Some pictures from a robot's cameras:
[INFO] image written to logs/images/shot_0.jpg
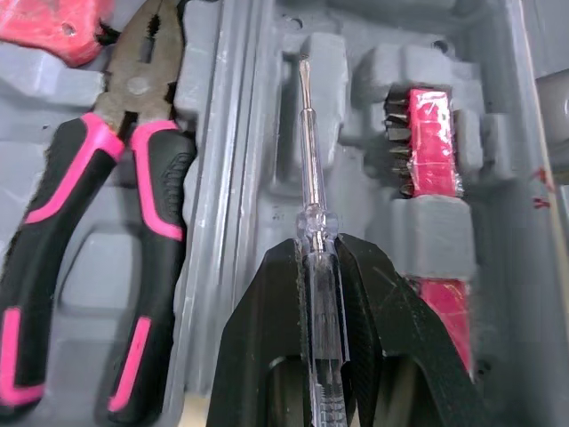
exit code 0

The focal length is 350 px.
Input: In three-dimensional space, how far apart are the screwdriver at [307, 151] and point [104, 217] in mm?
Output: 77
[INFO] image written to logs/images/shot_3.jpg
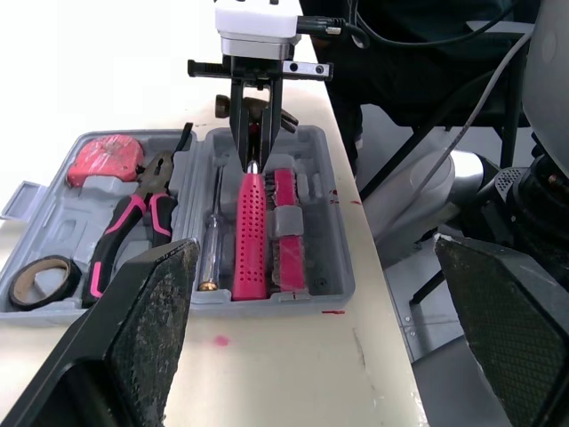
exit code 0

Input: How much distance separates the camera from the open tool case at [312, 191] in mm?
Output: 303
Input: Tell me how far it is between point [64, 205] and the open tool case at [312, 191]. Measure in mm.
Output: 206
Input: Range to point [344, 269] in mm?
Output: 246
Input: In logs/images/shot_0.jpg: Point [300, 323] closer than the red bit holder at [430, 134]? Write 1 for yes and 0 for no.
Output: 1
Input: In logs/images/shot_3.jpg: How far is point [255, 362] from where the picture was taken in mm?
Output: 217
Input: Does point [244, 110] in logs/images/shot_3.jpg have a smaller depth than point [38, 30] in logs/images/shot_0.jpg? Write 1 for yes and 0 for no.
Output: 0
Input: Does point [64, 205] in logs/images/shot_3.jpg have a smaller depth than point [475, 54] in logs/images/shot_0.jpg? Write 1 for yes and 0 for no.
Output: 0
